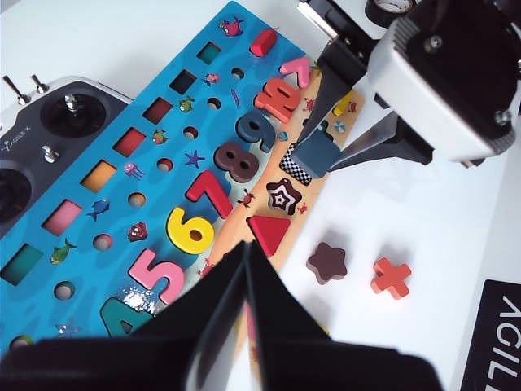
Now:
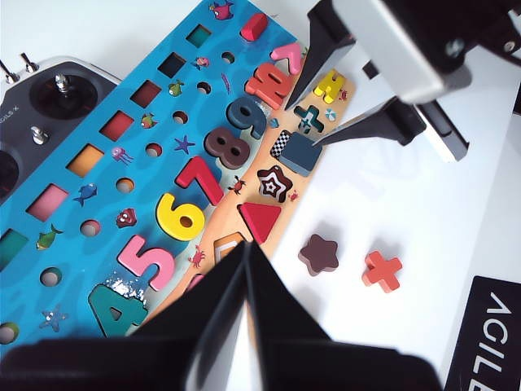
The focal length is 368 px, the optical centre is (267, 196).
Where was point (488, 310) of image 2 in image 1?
[500, 314]
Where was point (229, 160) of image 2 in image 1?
[239, 173]
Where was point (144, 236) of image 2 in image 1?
[155, 250]
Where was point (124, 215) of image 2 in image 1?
[136, 229]
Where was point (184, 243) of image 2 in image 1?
[194, 256]
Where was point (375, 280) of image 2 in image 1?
[384, 287]
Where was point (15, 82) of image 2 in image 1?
[26, 103]
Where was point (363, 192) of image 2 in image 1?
[369, 199]
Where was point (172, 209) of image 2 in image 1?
[183, 223]
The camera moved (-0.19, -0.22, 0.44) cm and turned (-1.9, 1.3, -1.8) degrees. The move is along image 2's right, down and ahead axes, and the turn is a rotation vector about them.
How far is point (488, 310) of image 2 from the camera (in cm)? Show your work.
In image 1: (500, 314)
Lens distortion: small
Corrected for the turn = (500, 314) rotated by (1.9, -1.3, 1.8) degrees = (483, 306)
Parallax in x = 483 - 488 = -5 px, too small to triangulate
Depth by eye ≈ 37.1 cm
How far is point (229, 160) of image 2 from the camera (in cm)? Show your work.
In image 1: (239, 173)
Lens distortion: small
Corrected for the turn = (239, 173) rotated by (1.9, -1.3, 1.8) degrees = (231, 160)
Parallax in x = 231 - 229 = 2 px, too small to triangulate
Depth by eye ≈ 30.3 cm
